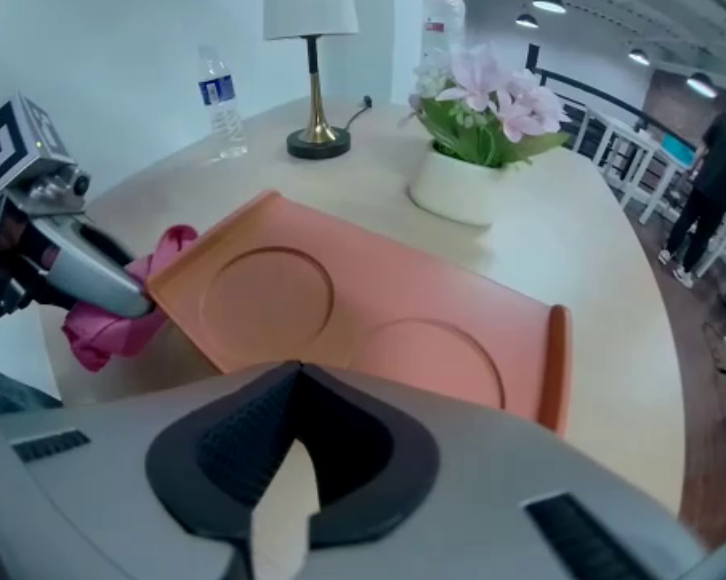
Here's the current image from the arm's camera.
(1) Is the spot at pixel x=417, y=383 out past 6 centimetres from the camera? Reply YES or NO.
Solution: YES
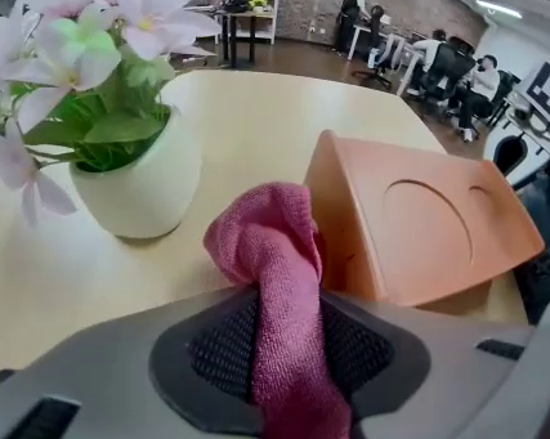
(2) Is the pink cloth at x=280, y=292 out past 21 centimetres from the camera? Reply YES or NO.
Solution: NO
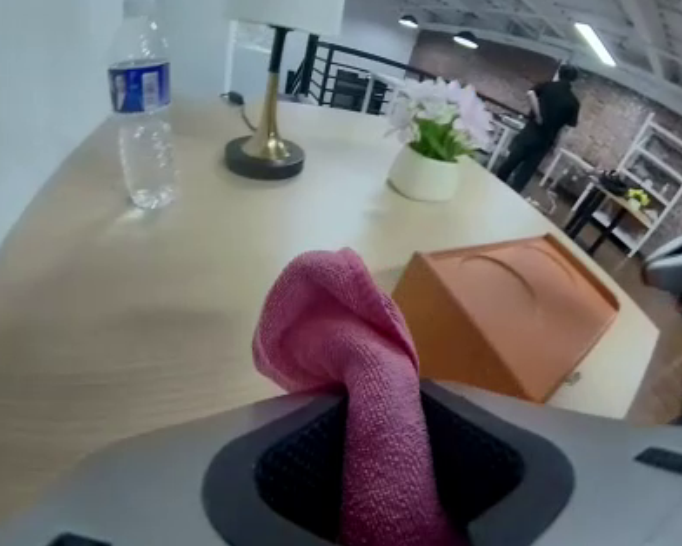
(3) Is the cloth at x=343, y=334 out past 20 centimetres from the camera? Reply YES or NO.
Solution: NO
